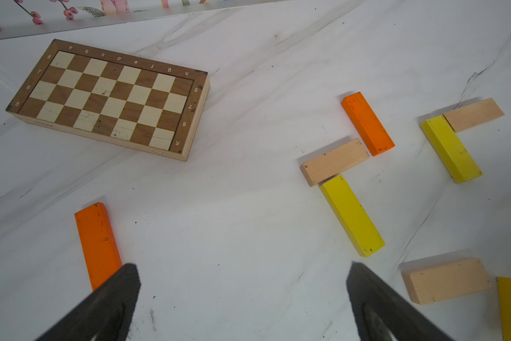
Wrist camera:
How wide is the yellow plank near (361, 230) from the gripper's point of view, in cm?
About 3.2 cm.

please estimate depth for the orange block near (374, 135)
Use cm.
About 30.3 cm.

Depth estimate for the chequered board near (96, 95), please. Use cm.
About 29.5 cm.

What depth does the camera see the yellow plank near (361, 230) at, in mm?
About 259 mm.

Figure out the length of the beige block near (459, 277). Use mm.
About 91 mm.

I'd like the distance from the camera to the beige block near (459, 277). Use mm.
About 245 mm.

